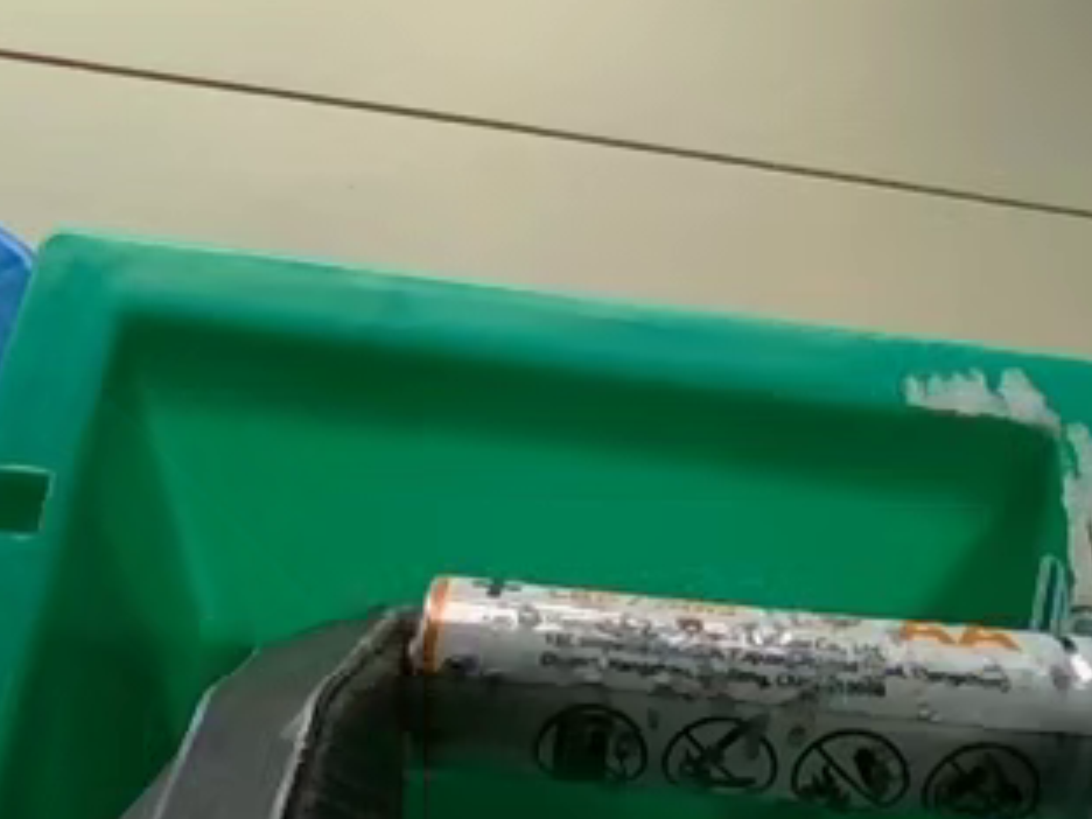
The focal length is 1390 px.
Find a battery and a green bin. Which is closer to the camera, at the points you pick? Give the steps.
Battery: at (572, 684), depth ≈ 9.6 cm
Green bin: at (236, 449), depth ≈ 15.4 cm
Comparison: 9.6 < 15.4
Closer to the camera: battery
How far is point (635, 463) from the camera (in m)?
0.153
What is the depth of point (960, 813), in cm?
9.7
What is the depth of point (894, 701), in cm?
9.4
